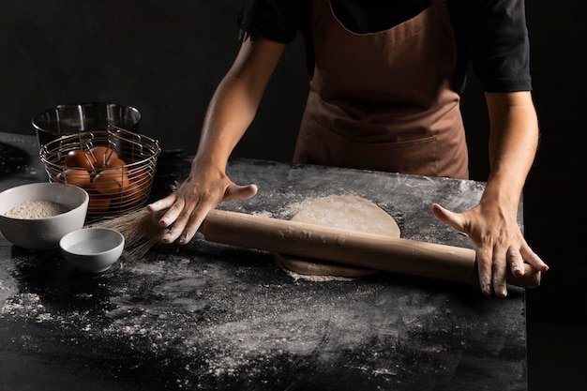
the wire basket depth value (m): 1.67
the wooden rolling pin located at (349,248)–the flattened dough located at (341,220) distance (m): 0.12
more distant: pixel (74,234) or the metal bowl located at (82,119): metal bowl located at (82,119)
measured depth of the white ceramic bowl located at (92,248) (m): 1.56
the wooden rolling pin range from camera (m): 1.53
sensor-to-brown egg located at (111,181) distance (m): 1.67
